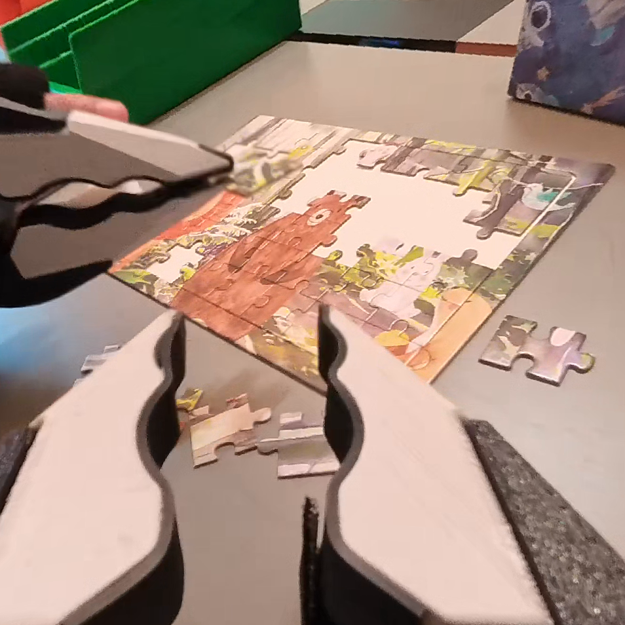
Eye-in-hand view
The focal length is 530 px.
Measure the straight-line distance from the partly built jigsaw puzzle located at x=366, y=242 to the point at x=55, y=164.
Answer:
It's about 18.5 cm.
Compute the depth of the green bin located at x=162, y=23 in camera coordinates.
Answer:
The green bin located at x=162, y=23 sits about 53.1 cm away.
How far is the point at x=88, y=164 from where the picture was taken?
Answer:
I'd estimate 20.3 cm.
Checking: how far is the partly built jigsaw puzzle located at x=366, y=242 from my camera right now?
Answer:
The depth is 33.1 cm.
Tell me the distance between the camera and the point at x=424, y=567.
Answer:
The depth is 6.7 cm.
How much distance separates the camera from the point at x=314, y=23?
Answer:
65.4 cm from the camera.
